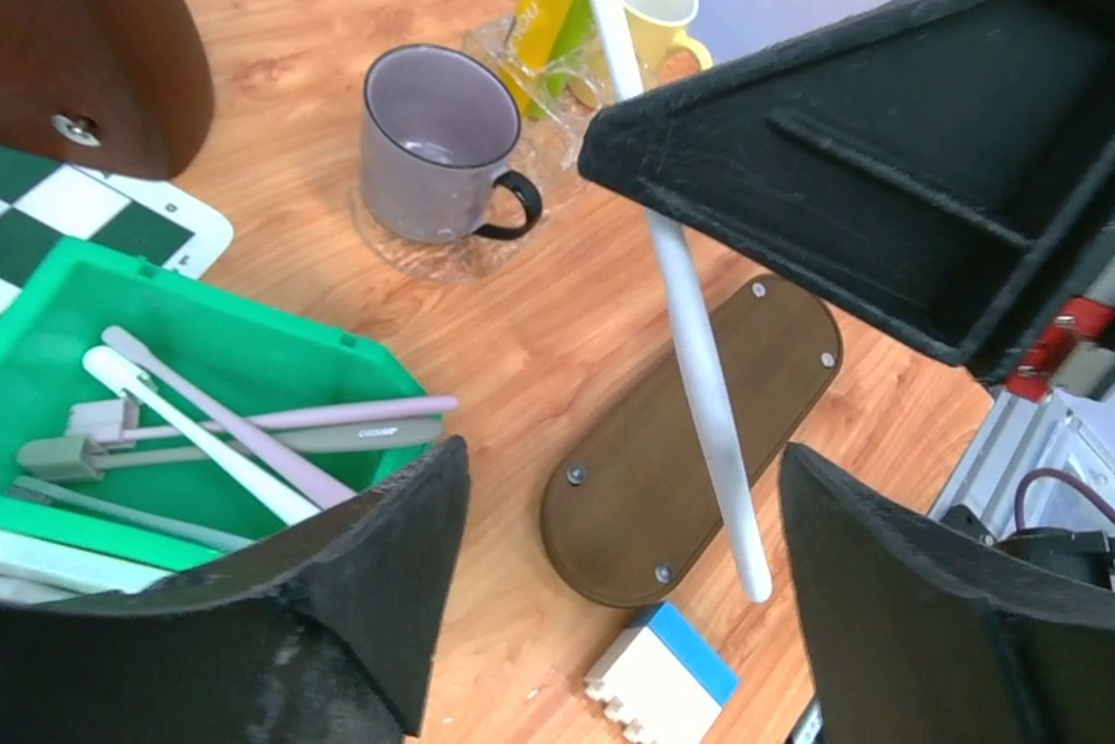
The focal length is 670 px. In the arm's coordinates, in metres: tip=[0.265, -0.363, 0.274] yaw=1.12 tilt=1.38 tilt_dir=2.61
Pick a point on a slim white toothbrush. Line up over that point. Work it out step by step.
Slim white toothbrush: pixel (113, 371)
Going straight down, the gripper lands at: (439, 611)
Error right in the picture ≈ -0.172 m
Error up in the picture ≈ 0.094 m
Picture right, in the arm's axes = (cos(yaw), sin(yaw)) = (cos(1.12), sin(1.12)) = (0.436, 0.900)
Picture up, in the arm's axes = (-sin(yaw), cos(yaw)) = (-0.900, 0.436)
Move = error right × picture right + error up × picture up = -0.172 × (0.436, 0.900) + 0.094 × (-0.900, 0.436) = (-0.160, -0.114) m
Target = tip + move = (0.265, -0.363) + (-0.160, -0.114) = (0.105, -0.477) m
Length of the move = √((-0.160)² + (-0.114)²) = 0.196 m
Lined up before the move (within 0.02 m)? 0.196 ≥ 0.02, so no
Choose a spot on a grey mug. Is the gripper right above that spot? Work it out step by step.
Grey mug: pixel (442, 120)
Going straight down, the gripper lands at: (439, 611)
Error right in the picture ≈ -0.047 m
Error up in the picture ≈ 0.293 m
Picture right, in the arm's axes = (cos(yaw), sin(yaw)) = (cos(1.12), sin(1.12)) = (0.436, 0.900)
Picture up, in the arm's axes = (-sin(yaw), cos(yaw)) = (-0.900, 0.436)
Move = error right × picture right + error up × picture up = -0.047 × (0.436, 0.900) + 0.293 × (-0.900, 0.436) = (-0.284, 0.085) m
Target = tip + move = (0.265, -0.363) + (-0.284, 0.085) = (-0.019, -0.278) m
Length of the move = √((-0.284)² + 0.085²) = 0.296 m
Lined up (within 0.02 m)? 0.296 ≥ 0.02, so no
